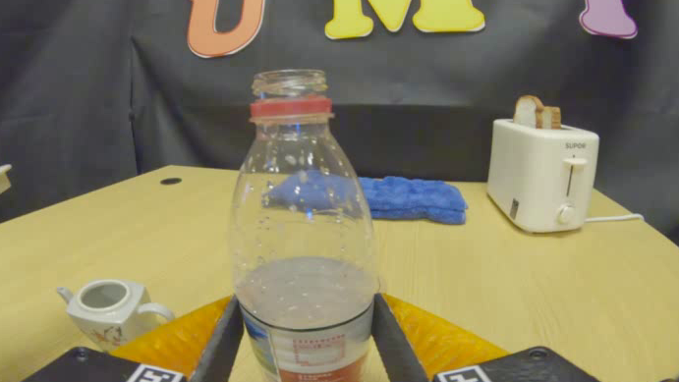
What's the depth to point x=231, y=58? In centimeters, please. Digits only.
77.0

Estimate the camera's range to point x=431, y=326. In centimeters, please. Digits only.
11.5

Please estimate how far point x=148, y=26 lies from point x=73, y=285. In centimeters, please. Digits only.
111.4

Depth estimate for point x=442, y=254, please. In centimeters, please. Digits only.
39.6

